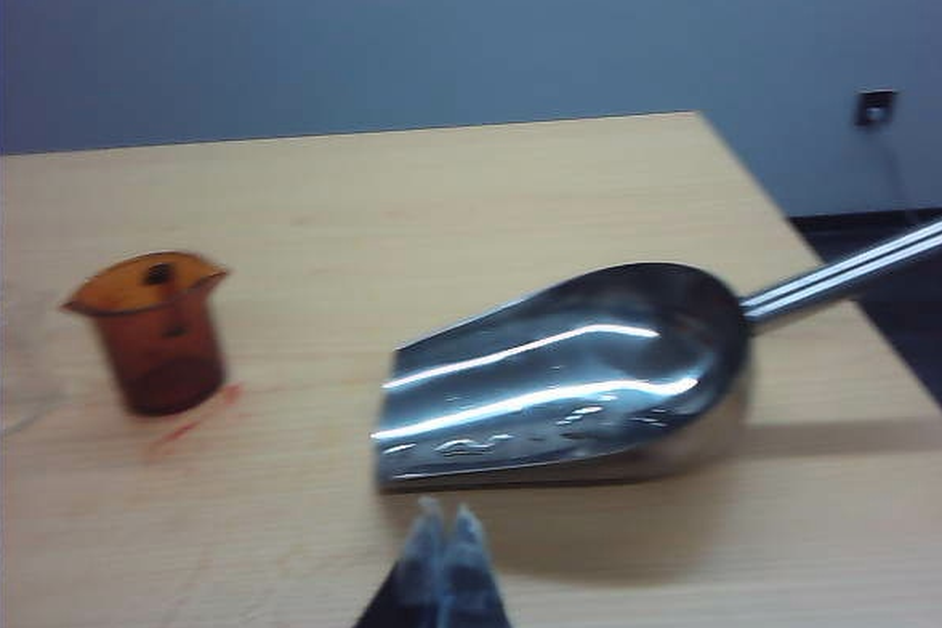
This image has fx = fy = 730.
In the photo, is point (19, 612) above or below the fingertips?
below
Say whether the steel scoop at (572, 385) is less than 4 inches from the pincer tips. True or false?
false
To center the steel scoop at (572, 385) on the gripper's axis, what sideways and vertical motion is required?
right by 1.2 inches; down by 5.7 inches
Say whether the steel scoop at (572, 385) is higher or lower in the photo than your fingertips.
higher
